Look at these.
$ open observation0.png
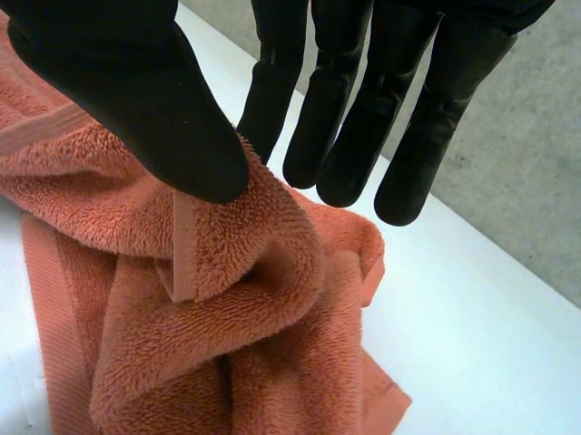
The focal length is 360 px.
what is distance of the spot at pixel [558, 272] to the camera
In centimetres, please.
The spot at pixel [558, 272] lies at roughly 56.6 centimeters from the camera.
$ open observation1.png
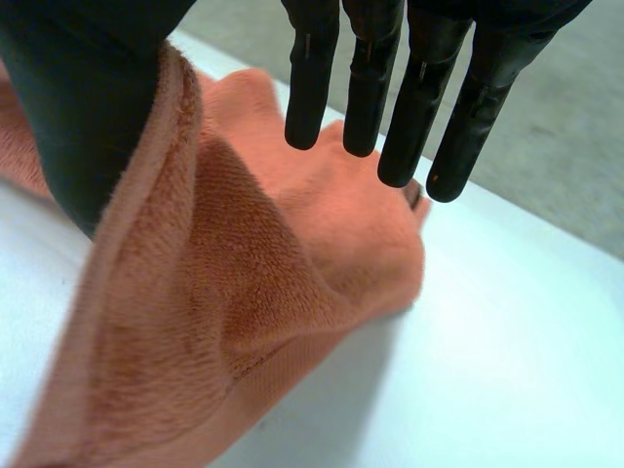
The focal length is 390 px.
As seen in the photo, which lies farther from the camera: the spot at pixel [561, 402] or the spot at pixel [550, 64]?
Comparing the spot at pixel [550, 64] and the spot at pixel [561, 402], the more distant object is the spot at pixel [550, 64].
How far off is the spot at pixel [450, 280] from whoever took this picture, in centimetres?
The camera depth at the spot at pixel [450, 280] is 38.7 centimeters.
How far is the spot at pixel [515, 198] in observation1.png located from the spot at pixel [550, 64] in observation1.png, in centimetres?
The distance of the spot at pixel [515, 198] in observation1.png from the spot at pixel [550, 64] in observation1.png is about 18.9 centimeters.
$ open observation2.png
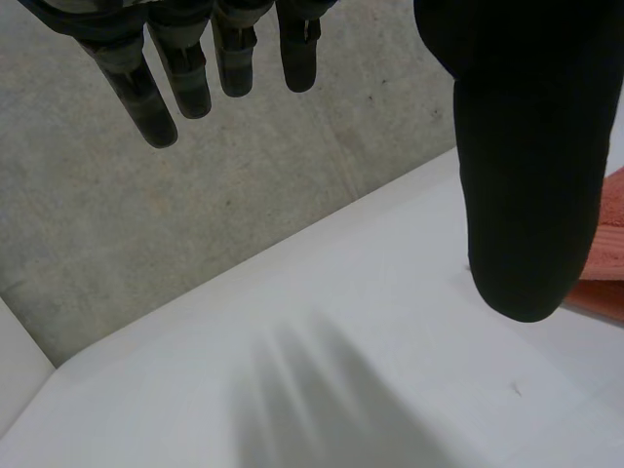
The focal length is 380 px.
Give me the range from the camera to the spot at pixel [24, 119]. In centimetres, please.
Seen from the camera, the spot at pixel [24, 119] lies at a depth of 54.0 centimeters.
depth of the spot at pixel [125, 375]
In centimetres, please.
The spot at pixel [125, 375] has a depth from the camera of 42.7 centimeters.
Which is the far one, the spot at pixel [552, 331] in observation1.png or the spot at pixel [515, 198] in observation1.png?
Of the spot at pixel [552, 331] in observation1.png and the spot at pixel [515, 198] in observation1.png, the one sitting further away is the spot at pixel [515, 198] in observation1.png.
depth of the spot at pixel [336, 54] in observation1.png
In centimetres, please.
The estimated depth of the spot at pixel [336, 54] in observation1.png from the camera is 60.9 centimeters.
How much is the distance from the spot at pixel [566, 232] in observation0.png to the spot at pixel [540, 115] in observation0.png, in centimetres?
Measured in 3D, the distance from the spot at pixel [566, 232] in observation0.png to the spot at pixel [540, 115] in observation0.png is 18.5 centimeters.
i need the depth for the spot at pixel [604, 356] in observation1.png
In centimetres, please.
The camera depth at the spot at pixel [604, 356] in observation1.png is 39.5 centimeters.
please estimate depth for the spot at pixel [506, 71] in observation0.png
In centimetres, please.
The distance from the camera to the spot at pixel [506, 71] in observation0.png comes out to 53.4 centimeters.
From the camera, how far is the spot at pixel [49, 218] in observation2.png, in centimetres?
Relative to the camera, the spot at pixel [49, 218] in observation2.png sits at a depth of 56.6 centimeters.
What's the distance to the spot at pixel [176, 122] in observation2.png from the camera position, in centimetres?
From where the picture was taken, the spot at pixel [176, 122] in observation2.png is about 59.4 centimeters away.
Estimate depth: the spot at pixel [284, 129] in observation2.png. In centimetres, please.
The distance between the lens and the spot at pixel [284, 129] in observation2.png is 64.5 centimeters.
